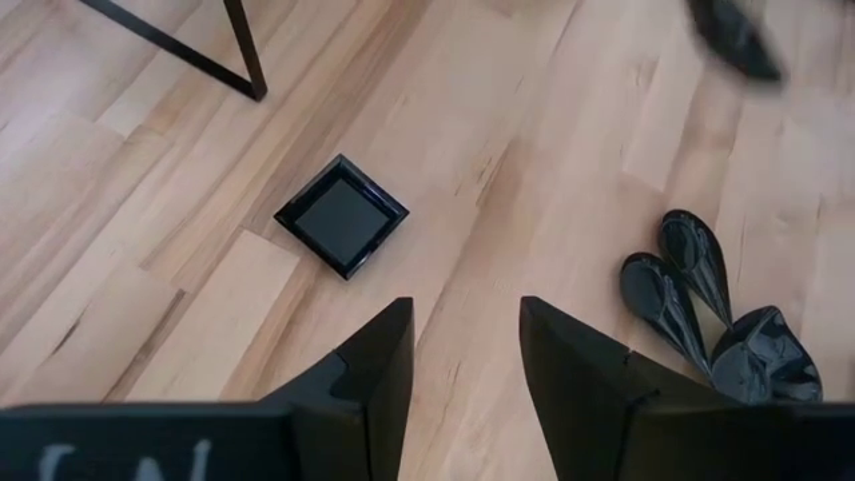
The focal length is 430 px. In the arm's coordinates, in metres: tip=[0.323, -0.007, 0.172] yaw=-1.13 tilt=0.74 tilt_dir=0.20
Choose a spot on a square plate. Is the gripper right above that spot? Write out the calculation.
Square plate: pixel (339, 218)
Going straight down, the gripper lands at: (387, 375)
Offset right in the image ≈ -0.038 m
Offset up in the image ≈ 0.098 m
Image right, in the arm's axes = (cos(yaw), sin(yaw)) = (cos(-1.13), sin(-1.13)) = (0.427, -0.904)
Image up, in the arm's axes = (-sin(yaw), cos(yaw)) = (0.904, 0.427)
Move = offset right × image right + offset up × image up = -0.038 × (0.427, -0.904) + 0.098 × (0.904, 0.427) = (0.072, 0.076) m
New position = tip + move = (0.323, -0.007) + (0.072, 0.076) = (0.395, 0.069) m
Length of the move = √(0.072² + 0.076²) = 0.105 m
Lined up (within 0.02 m)? 0.105 ≥ 0.02, so no
